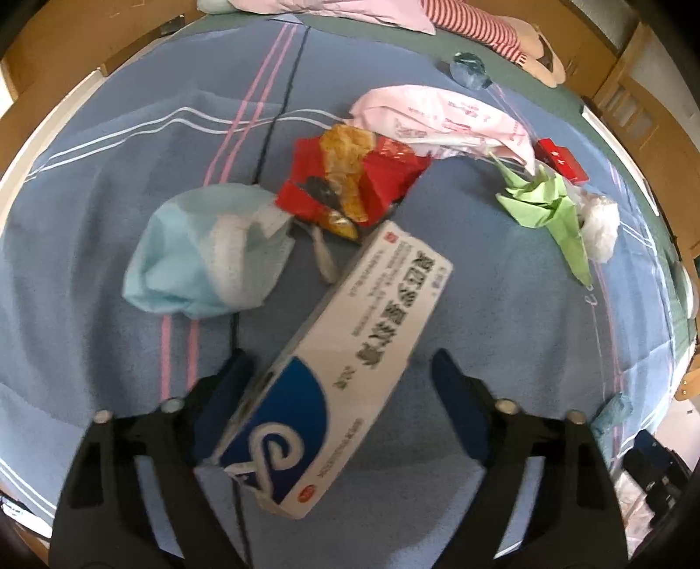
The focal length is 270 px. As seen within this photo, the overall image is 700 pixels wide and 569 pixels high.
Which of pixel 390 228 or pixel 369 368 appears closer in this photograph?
pixel 369 368

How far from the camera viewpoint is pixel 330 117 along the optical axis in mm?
188

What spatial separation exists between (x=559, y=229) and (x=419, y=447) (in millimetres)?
207

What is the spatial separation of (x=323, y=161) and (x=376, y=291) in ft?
0.229

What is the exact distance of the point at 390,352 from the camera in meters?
0.102

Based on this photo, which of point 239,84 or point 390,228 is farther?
point 239,84

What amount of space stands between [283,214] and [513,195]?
6.08 inches

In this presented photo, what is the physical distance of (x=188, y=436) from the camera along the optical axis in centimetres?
6.0

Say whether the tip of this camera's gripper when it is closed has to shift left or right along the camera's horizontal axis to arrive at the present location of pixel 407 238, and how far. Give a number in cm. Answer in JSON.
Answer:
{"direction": "right", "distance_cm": 3.2}

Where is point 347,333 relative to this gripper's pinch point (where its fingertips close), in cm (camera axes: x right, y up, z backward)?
(0.3, 1.5, 2.9)

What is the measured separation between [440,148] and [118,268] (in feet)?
0.698

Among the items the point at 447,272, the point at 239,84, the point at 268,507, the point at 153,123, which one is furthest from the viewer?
the point at 239,84

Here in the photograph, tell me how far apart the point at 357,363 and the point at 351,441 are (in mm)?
31

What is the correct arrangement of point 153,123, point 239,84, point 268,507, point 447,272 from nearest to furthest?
1. point 268,507
2. point 447,272
3. point 153,123
4. point 239,84

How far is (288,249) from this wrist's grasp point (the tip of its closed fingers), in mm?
57

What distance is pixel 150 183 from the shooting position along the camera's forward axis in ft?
0.448

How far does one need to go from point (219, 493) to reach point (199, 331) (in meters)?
0.080

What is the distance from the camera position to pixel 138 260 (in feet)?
0.271

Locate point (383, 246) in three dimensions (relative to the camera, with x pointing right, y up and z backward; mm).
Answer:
(20, 16, -119)

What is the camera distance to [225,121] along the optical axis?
168 millimetres

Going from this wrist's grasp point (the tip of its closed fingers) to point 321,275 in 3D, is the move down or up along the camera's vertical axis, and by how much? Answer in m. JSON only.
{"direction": "up", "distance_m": 0.038}

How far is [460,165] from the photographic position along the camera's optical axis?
191 mm

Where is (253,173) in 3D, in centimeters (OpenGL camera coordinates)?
(-5.4, 6.8, -15.2)

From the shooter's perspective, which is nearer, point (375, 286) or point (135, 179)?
point (375, 286)

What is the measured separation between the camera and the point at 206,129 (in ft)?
0.525

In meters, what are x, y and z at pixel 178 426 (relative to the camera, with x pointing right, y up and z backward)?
(-0.049, -0.044, -0.062)

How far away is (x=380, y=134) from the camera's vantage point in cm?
13.5
